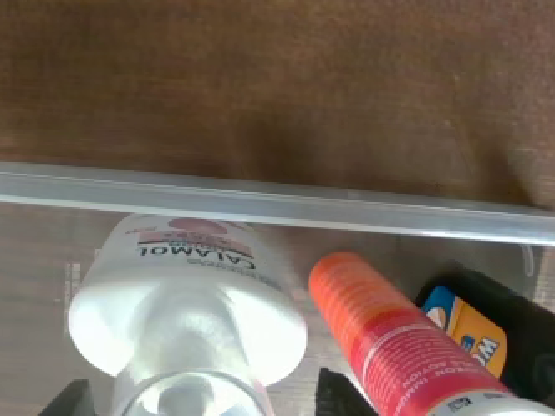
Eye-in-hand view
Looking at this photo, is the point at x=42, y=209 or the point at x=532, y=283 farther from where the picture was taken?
The point at x=532, y=283 is the farther one.
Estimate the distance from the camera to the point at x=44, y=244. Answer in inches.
The point at x=44, y=244 sits about 8.7 inches away.
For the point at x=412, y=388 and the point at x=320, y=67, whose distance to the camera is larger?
That's the point at x=320, y=67.
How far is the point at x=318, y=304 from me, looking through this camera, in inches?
I'd say 8.7 inches.
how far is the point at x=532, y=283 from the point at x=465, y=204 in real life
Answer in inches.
Approximately 1.9 inches.
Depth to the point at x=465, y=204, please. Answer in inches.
Somewhere near 9.6 inches.
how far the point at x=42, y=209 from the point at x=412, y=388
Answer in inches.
About 6.4 inches apart.
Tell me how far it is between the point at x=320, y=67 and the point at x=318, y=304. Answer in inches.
Around 3.7 inches, point to point.
